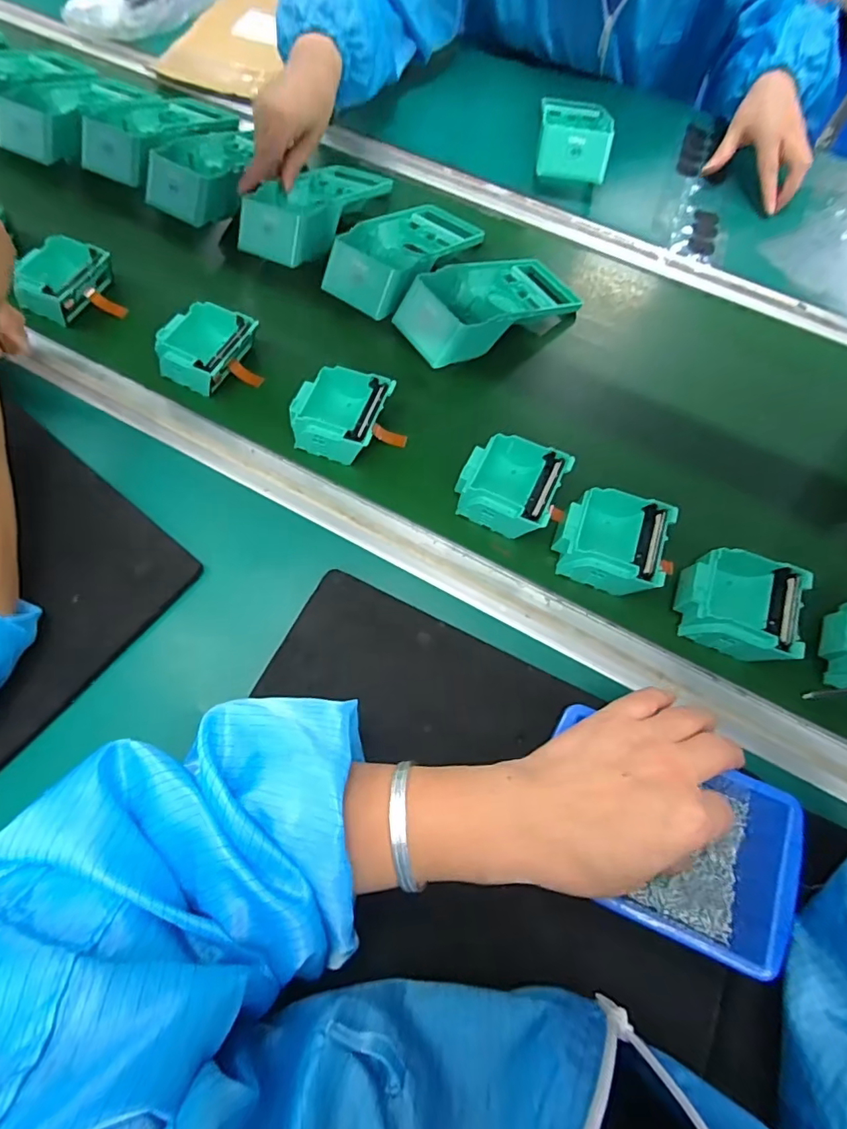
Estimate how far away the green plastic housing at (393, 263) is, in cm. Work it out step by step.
Endpoints: (336, 298), (445, 210)
Real size ~ 14.4 cm
Size in pixels = sqrt((445 - 336)**2 + (298 - 210)**2) = 140 px
Focal length ~ 530 px
Distance = focal length * real size / size in pixels = 530 * 14.4 / 140 = 54.5 cm
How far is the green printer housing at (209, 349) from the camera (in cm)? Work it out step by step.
Endpoints: (154, 344), (253, 344)
Real size ~ 9.1 cm
Size in pixels = 253 - 154 = 99 px
Distance = focal length * real size / size in pixels = 530 * 9.1 / 99 = 48.7 cm
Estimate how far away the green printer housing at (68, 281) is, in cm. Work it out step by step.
Endpoints: (13, 280), (112, 280)
Real size ~ 9.8 cm
Size in pixels = 112 - 13 = 99 px
Distance = focal length * real size / size in pixels = 530 * 9.8 / 99 = 52.5 cm
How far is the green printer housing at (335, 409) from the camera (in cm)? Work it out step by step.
Endpoints: (353, 370), (318, 457)
Real size ~ 8.3 cm
Size in pixels = sqrt((353 - 318)**2 + (457 - 370)**2) = 94 px
Distance = focal length * real size / size in pixels = 530 * 8.3 / 94 = 46.8 cm
